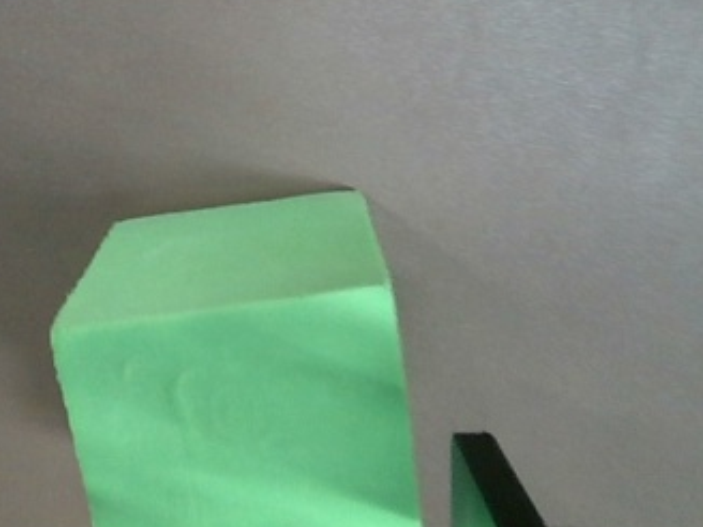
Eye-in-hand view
How far is the green block at pixel 228,354 laterally from where the fingertips are, in centimeters? Use a full sentence.
Answer: Measured sideways from the fingers, the position of the green block at pixel 228,354 is 0.5 centimetres right.
Using the camera on the wrist, should the hand be nudged up or down to point right at the green block at pixel 228,354? Use a full sentence.
Answer: To aim directly at the green block at pixel 228,354, the end effector must shift, in its own camera frame, up.
How far is the green block at pixel 228,354 from where the picture was taken, in centimeters? Use a full sentence.
Answer: The depth at the green block at pixel 228,354 is 13.6 centimetres.
